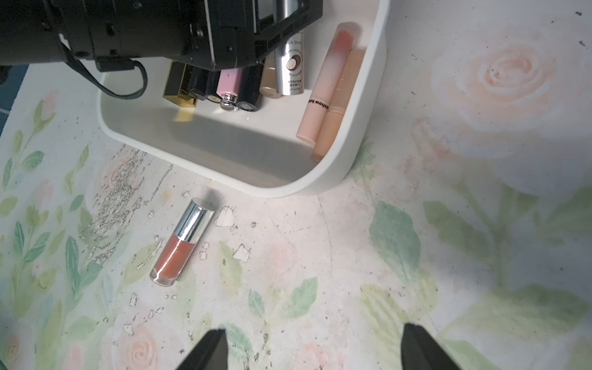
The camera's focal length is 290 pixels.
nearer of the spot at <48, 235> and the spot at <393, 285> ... spot at <393, 285>
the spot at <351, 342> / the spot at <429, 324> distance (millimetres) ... 54
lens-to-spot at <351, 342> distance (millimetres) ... 202
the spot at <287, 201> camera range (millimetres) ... 243
